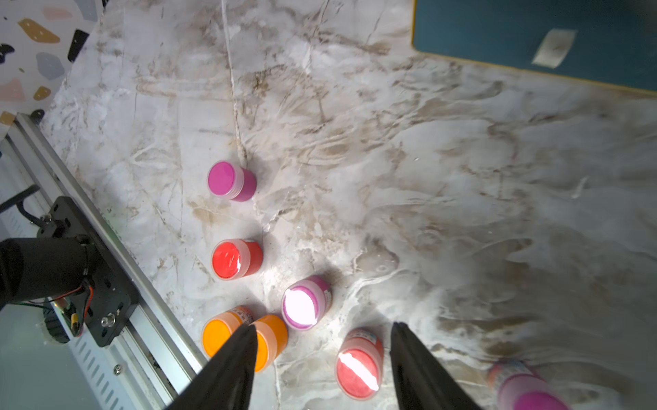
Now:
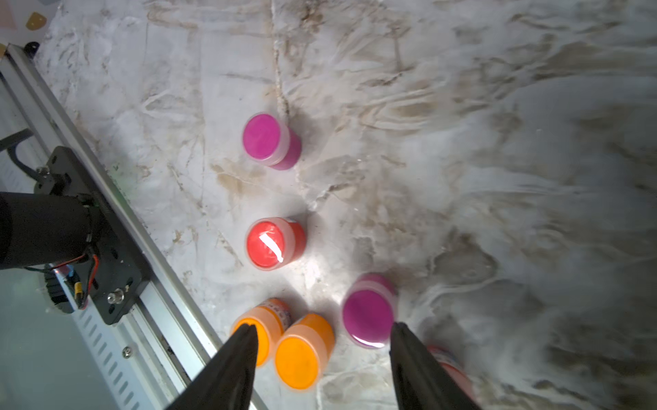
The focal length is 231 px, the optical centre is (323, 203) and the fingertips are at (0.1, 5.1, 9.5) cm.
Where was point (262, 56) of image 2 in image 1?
[225, 115]
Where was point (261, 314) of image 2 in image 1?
[227, 317]
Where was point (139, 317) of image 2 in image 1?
[128, 338]
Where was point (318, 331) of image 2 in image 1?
[271, 326]
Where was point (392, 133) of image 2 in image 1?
[321, 167]
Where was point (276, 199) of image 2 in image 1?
[239, 225]
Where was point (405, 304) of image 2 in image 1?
[338, 298]
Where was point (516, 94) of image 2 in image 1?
[400, 135]
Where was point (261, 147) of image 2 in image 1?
[221, 185]
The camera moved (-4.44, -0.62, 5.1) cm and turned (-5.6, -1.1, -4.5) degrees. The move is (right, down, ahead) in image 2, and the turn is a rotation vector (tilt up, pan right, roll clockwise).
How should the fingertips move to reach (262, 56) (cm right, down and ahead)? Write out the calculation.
In image 1: (225, 115)
Lens distortion: small
Without the rotation = (225, 115) rotated by (5.6, 1.1, 4.5) degrees = (234, 81)
Disparity in x = 234 − 262 = -28 px
Pixels from centre = 234 − 323 = -89 px
Depth = (focal length × move right − pixels from centre × move ahead) / disparity = (231 × (-4.44) − (-89) × 5.1) / (-28) = (-1025.64 − (-453.9)) / (-28) = -571.74 / (-28) = 20.4 cm
Right of the camera ≈ -5.4 cm
Down from the camera ≈ -12.2 cm
From the fingertips = (right, down, depth) − fingertips = (-5.4, -12.2, 20.4) − (0.1, 5.1, 9.5) = (-5.5, -17.3, 10.9) cm
Would the fingertips close on that exact spot? no
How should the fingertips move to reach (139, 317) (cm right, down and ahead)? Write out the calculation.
In image 1: (128, 338)
Lens distortion: small, but non-square pixels can throw off triangulation
Depth by eye ≈ 22.8 cm
Right of the camera ≈ -18.3 cm
Down from the camera ≈ 10.6 cm
From the fingertips = (right, down, depth) − fingertips = (-18.3, 10.6, 22.8) − (0.1, 5.1, 9.5) = (-18.4, 5.5, 13.3) cm
Would the fingertips close on that exact spot? no
